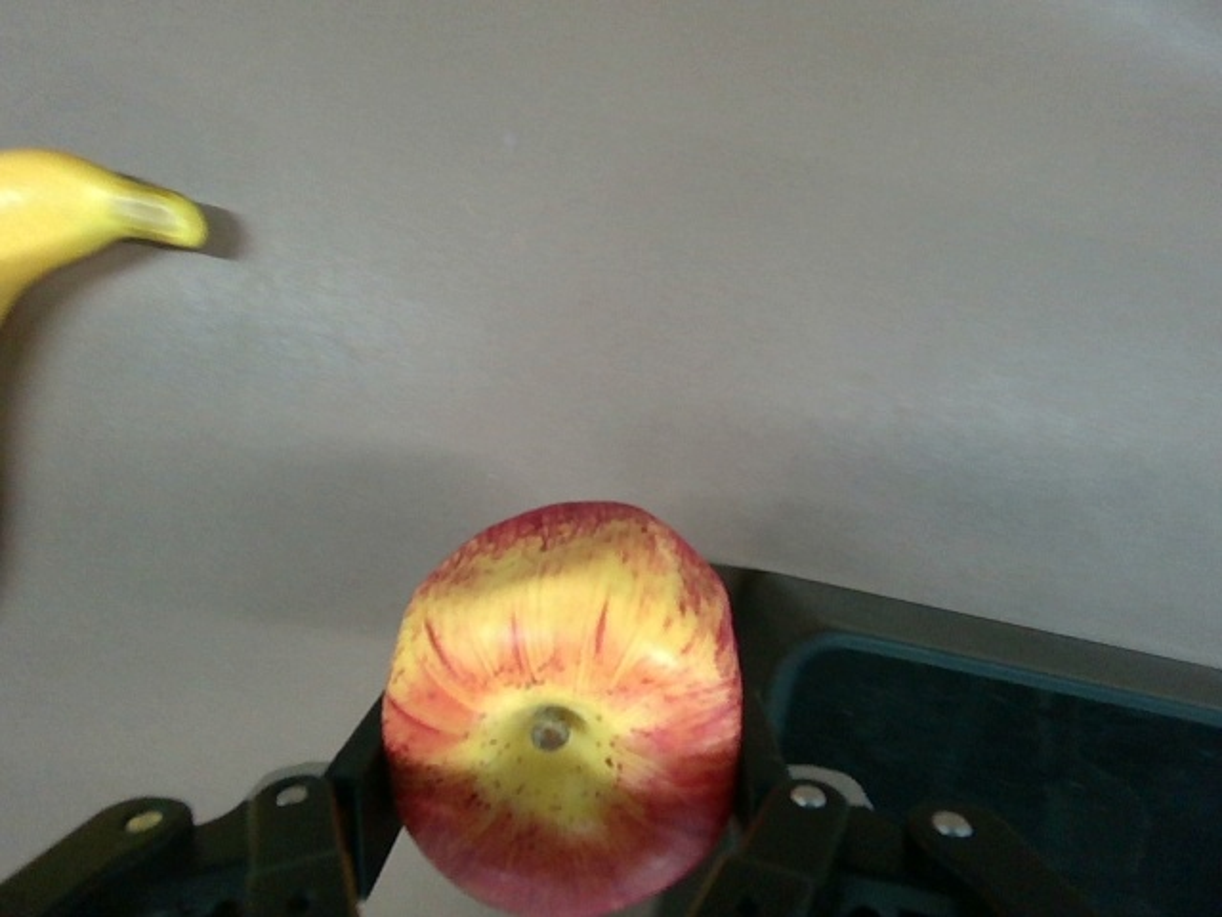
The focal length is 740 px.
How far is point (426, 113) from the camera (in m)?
0.266
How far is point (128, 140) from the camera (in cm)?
26.6
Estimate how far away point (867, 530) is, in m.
0.284
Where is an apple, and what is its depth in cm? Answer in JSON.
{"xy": [562, 707], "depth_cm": 12.1}
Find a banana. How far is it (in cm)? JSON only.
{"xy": [65, 205], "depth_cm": 23.9}
